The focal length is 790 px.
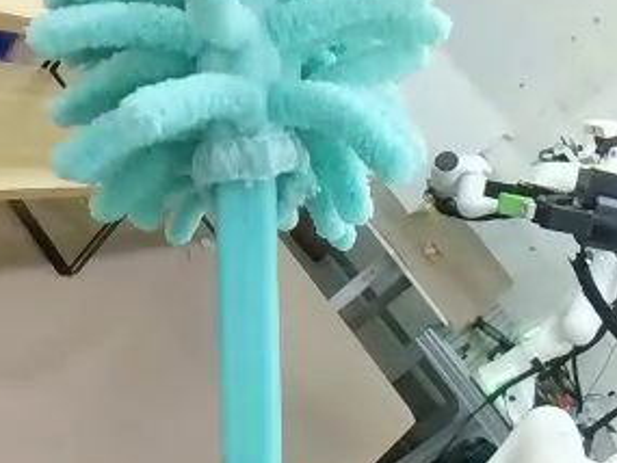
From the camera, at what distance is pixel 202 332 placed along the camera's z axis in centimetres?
107.0

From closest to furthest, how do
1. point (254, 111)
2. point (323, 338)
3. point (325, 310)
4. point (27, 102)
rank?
point (254, 111) → point (27, 102) → point (323, 338) → point (325, 310)

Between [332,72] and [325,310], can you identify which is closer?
[332,72]

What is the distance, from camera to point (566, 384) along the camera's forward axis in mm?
2645

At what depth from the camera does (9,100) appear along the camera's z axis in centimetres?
79.2

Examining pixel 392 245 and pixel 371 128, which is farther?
pixel 392 245

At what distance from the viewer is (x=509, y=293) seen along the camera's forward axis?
3.27 m

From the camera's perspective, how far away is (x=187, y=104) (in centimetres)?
11.1

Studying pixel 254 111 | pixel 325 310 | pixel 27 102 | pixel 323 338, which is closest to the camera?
pixel 254 111

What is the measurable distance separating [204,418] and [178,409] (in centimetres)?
4.1

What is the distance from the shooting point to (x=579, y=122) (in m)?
3.57

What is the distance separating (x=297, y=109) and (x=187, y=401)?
2.831 feet

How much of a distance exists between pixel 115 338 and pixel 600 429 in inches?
87.18

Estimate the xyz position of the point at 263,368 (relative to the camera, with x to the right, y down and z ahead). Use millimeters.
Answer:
(-7, 22, 124)

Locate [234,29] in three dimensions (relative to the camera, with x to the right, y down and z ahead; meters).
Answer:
(-0.010, -0.030, 0.114)

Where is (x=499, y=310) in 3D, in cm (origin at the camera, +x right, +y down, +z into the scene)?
(68.3, 27.2, 275.4)

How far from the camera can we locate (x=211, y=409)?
0.97 meters

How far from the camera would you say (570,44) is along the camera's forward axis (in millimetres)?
3528

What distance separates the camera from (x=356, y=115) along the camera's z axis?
12.5cm

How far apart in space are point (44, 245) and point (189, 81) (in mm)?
877

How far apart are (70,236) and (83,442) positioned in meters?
0.32

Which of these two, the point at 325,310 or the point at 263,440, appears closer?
the point at 263,440

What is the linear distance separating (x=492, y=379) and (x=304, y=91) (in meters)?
2.29
